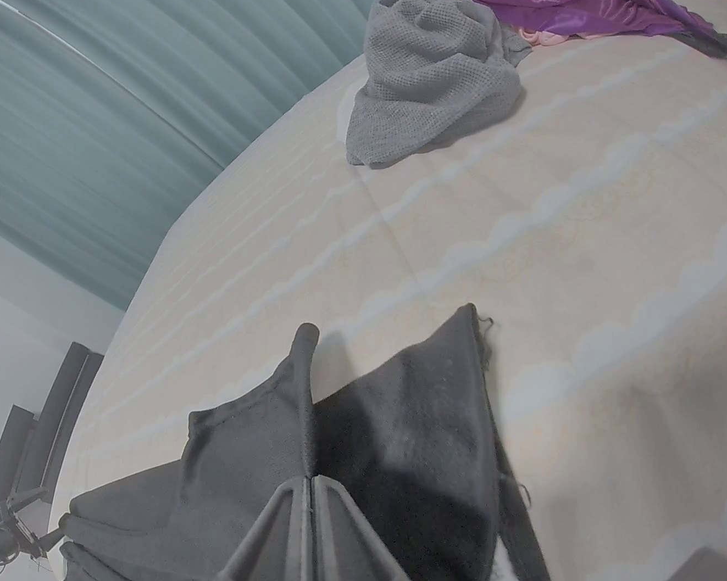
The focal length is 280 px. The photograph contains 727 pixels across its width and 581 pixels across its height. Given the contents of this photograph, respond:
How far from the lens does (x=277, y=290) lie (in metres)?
0.24

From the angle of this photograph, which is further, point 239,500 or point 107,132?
point 107,132

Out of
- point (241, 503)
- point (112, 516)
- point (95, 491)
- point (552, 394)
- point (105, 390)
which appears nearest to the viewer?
point (552, 394)

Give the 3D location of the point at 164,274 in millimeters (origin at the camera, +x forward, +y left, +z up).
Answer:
(612, 496, 57)

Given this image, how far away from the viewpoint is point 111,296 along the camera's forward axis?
1.76 m

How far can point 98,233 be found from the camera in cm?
137.3

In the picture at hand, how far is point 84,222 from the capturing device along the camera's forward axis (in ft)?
4.22

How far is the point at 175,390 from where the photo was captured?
24.8 centimetres

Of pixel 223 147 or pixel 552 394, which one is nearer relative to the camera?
pixel 552 394

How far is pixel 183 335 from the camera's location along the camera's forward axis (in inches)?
12.34

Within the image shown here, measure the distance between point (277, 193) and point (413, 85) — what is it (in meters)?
0.25

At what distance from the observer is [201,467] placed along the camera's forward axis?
148 millimetres

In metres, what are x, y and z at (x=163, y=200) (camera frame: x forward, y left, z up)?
(1.346, 1.097, 0.557)

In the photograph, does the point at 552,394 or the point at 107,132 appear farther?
the point at 107,132

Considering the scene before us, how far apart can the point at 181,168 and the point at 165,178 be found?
0.387 feet

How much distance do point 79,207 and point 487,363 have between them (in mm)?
2166

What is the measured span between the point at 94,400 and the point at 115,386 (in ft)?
0.69

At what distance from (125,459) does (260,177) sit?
541mm

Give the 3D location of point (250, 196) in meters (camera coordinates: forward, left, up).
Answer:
(0.488, 0.200, 0.178)

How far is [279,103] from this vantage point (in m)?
1.17

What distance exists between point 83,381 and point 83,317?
572mm

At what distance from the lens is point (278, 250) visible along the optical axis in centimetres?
28.6

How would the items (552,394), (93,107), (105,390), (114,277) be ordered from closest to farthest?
(552,394)
(105,390)
(93,107)
(114,277)
